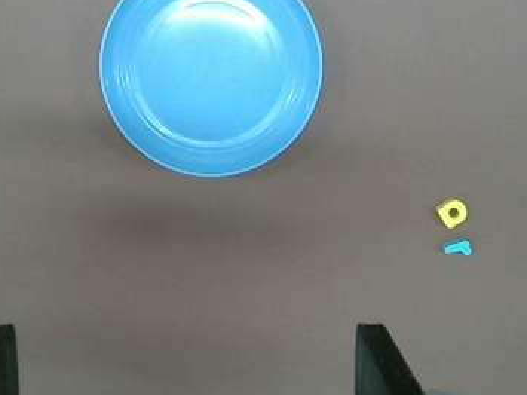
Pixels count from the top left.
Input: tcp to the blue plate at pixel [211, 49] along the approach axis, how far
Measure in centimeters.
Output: 37.2
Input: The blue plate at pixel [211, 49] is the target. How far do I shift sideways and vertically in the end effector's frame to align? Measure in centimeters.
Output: 0.2 left; 9.3 up
